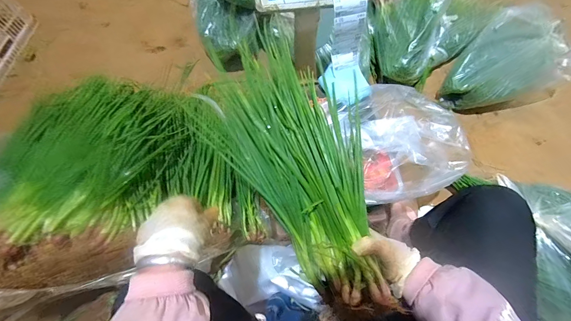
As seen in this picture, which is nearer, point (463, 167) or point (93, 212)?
point (93, 212)

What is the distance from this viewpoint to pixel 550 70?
0.926 m

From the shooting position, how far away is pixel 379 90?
668 mm

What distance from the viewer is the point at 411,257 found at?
40.3 centimetres

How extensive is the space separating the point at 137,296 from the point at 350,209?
0.877ft

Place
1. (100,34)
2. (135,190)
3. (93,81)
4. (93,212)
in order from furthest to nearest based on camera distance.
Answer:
(100,34)
(93,81)
(135,190)
(93,212)

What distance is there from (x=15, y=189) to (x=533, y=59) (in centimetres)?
142.7

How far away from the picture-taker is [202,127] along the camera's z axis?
0.853 metres

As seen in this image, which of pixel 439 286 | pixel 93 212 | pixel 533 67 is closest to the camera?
pixel 439 286

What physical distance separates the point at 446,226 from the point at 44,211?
74.5 centimetres

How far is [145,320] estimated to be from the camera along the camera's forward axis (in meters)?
0.258

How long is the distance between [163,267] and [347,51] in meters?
0.615

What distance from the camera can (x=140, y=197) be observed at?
63.3cm

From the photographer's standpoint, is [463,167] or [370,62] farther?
[370,62]

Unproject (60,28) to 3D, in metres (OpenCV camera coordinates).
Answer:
(-0.895, -0.526, 1.181)

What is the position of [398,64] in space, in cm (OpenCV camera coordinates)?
(36.7, -30.9, 90.8)

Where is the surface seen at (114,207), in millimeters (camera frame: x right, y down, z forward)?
(-337, 92, 580)

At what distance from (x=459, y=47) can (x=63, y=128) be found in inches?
48.54

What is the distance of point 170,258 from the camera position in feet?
0.975

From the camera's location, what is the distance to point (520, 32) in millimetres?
889

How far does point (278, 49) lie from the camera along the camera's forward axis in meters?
1.046

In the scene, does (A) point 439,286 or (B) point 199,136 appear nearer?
(A) point 439,286

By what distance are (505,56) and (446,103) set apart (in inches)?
8.30
